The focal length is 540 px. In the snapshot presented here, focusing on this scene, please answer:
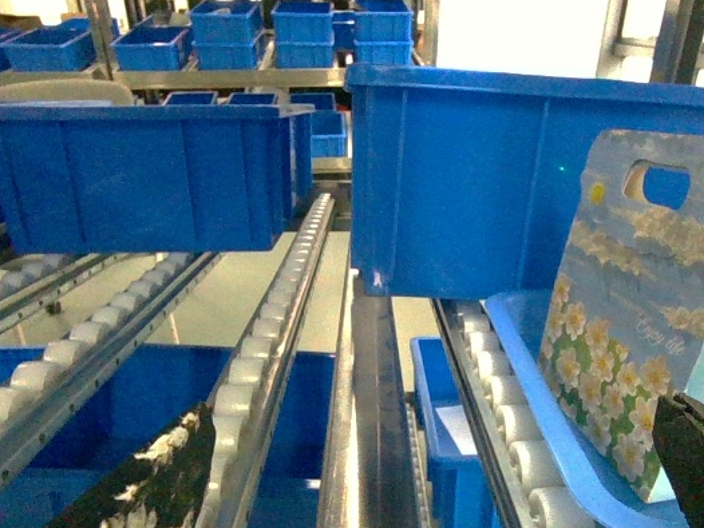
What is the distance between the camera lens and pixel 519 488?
0.793ft

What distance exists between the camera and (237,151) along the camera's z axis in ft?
2.100

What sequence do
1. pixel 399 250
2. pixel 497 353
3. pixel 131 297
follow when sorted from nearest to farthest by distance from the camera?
pixel 497 353, pixel 399 250, pixel 131 297

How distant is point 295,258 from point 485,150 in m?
0.321

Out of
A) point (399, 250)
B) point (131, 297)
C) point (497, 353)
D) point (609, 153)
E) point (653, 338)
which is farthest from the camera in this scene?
point (131, 297)

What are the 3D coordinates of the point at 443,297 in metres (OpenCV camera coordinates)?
(0.075, 0.027, 0.434)

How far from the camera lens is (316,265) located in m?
0.683

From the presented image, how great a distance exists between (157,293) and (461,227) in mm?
337

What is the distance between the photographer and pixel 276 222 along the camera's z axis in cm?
69.5

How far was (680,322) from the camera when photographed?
0.208 m

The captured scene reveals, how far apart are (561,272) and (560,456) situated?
129 millimetres

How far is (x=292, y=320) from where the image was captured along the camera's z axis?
19.27 inches

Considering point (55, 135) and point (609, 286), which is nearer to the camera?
point (609, 286)

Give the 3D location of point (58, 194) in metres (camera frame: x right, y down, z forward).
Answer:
(-0.331, -0.078, 0.640)

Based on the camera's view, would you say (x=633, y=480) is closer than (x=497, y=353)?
Yes

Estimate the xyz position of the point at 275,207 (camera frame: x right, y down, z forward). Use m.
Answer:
(-0.094, -0.070, 0.685)

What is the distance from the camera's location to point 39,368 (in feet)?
1.334

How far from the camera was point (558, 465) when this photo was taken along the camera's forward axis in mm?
210

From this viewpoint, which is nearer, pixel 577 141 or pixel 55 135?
pixel 577 141

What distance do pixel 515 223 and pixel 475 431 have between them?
16.8cm

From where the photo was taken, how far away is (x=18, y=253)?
0.657m

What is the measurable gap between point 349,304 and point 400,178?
0.113 m

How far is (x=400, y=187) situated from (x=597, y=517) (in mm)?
269
